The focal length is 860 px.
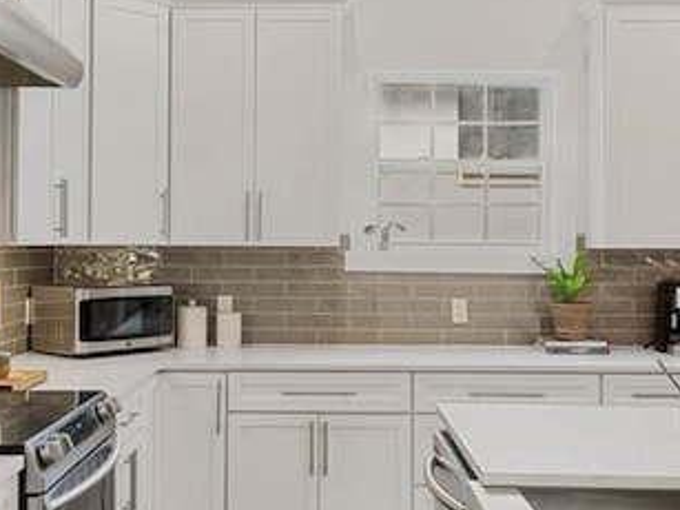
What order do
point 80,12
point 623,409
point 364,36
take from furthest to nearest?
point 364,36 → point 80,12 → point 623,409

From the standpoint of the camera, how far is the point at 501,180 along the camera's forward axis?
4.33 metres

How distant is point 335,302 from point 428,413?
31.3 inches

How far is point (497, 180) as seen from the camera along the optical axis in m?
4.33

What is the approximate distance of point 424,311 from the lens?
4.18 metres

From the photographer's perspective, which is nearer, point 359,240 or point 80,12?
point 80,12

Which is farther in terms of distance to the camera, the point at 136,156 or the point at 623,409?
the point at 136,156

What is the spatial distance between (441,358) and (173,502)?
4.17ft

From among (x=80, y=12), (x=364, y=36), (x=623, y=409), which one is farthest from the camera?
(x=364, y=36)

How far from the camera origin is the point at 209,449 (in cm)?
353

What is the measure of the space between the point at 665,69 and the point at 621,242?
771mm

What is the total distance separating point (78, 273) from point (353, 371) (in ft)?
4.51

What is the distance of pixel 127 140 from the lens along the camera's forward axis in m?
3.57

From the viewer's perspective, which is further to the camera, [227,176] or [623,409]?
[227,176]

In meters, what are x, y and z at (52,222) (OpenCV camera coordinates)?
(-1.06, -0.12, 3.12)

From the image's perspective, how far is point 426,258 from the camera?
4224 mm

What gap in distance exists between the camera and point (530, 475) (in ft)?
5.69

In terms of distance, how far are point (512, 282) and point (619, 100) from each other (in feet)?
3.19

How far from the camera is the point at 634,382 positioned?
3.62m

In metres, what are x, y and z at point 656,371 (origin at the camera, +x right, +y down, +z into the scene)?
(1.29, 0.48, 3.62)

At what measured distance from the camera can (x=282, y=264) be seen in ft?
13.5

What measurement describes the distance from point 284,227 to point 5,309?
1209 mm

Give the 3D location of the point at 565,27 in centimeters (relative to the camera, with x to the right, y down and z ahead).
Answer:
(108, -109, 417)
